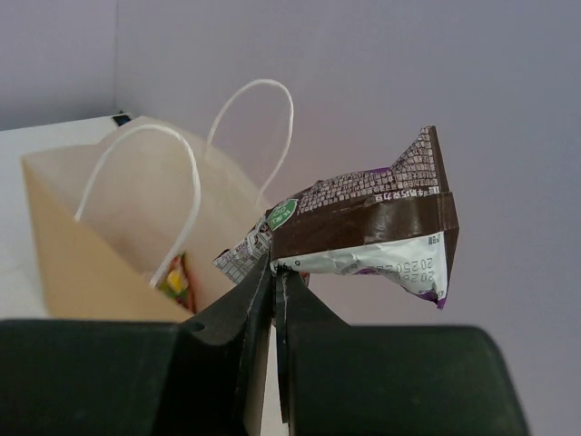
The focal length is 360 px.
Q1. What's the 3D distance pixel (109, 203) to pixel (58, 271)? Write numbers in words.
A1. Ten centimetres

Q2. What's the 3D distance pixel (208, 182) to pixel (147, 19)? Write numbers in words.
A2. Thirty-six centimetres

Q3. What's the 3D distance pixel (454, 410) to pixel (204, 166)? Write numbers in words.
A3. Thirty-six centimetres

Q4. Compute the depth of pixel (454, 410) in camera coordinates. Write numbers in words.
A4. Three centimetres

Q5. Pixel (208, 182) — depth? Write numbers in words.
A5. Thirty-eight centimetres

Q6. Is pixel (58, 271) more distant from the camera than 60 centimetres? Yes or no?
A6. No

